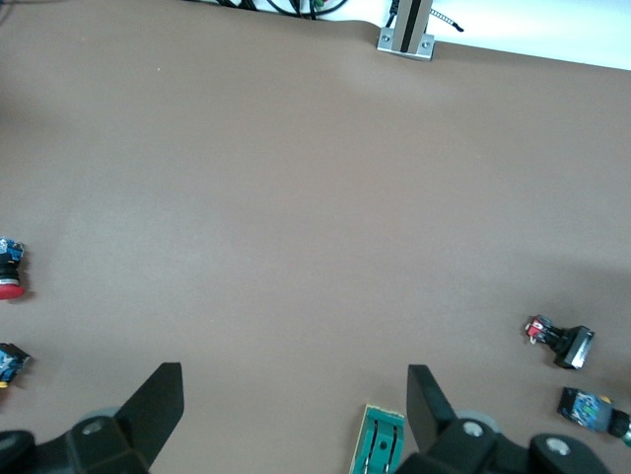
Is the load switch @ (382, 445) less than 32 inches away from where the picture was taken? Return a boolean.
true
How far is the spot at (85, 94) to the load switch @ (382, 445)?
roughly 24.9 inches
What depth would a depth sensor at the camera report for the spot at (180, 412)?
roughly 6.0 inches
